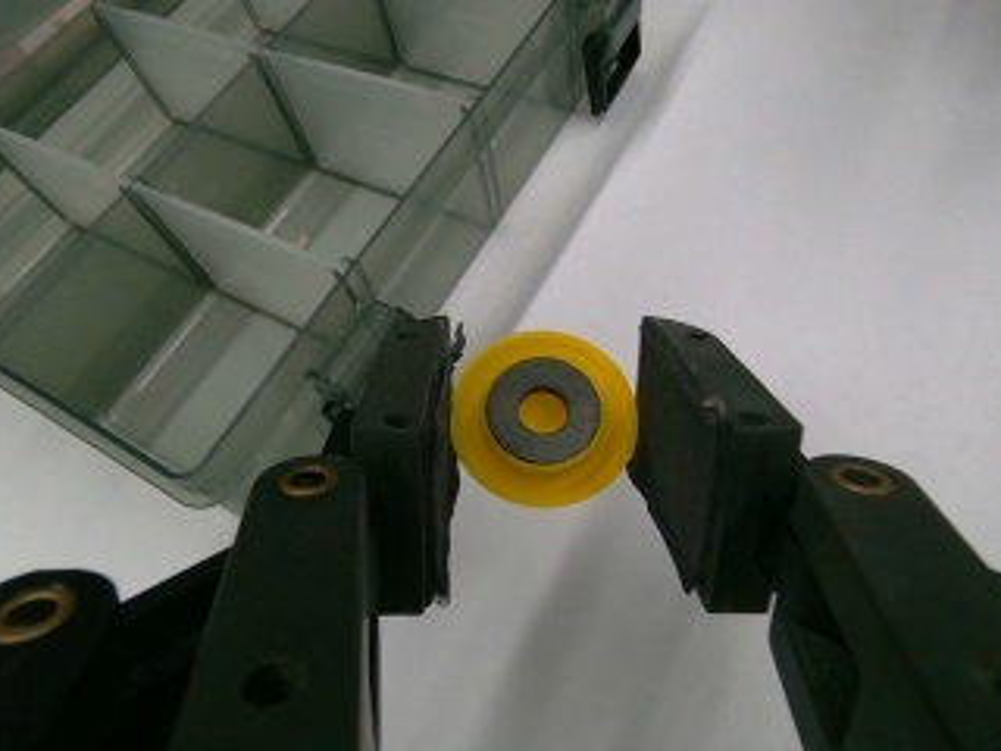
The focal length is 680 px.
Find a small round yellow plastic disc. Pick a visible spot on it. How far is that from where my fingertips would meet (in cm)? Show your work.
Where the fingertips would meet: at (560, 387), depth ≈ 11.2 cm
Small round yellow plastic disc: at (542, 486), depth ≈ 9.0 cm
Ahead = object depth − fingertip depth = 9.0 − 11.2 = -2.2 cm
Right of the fingertips ≈ -0.4 cm
Down from the fingertips ≈ 1.3 cm
Straight-line distance = √(ahead² + right² + down²) = √((-2.2)² + (-0.4)² + 1.3²) = 2.6 cm
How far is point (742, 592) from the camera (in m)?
0.080
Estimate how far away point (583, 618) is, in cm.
13.3
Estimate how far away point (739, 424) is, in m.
0.074
